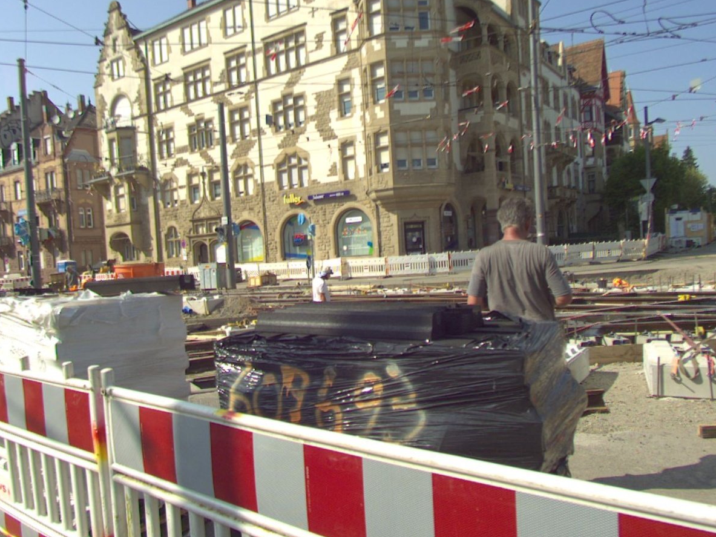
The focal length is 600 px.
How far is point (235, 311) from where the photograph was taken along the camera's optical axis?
48.3ft

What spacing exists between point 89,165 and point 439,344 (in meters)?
50.7

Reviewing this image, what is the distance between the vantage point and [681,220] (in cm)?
5093

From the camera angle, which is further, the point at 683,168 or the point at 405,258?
the point at 683,168

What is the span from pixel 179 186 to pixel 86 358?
35.0m

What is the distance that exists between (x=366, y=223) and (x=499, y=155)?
11868 millimetres

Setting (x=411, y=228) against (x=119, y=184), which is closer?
(x=411, y=228)

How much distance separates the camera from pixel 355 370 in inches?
349

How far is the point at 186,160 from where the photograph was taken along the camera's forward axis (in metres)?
42.8

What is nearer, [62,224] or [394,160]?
[394,160]

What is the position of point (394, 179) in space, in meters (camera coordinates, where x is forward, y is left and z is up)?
(32.92, -1.87, 4.65)

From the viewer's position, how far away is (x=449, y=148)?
34316 mm

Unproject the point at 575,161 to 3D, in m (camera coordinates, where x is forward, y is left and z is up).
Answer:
(63.74, -21.54, 10.36)

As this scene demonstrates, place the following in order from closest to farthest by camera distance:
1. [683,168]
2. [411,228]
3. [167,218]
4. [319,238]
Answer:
[411,228] < [319,238] < [167,218] < [683,168]

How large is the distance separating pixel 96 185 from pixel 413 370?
145 ft

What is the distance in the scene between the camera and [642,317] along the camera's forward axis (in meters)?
12.1

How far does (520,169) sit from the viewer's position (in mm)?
41224

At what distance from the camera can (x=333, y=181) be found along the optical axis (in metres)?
36.1

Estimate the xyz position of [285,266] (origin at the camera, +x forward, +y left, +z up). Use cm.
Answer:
(3503, 423, 13)

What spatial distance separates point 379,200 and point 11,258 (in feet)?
142

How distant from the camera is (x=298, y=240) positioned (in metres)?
38.0

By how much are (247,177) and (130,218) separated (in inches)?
459

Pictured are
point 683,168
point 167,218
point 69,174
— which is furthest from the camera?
point 683,168
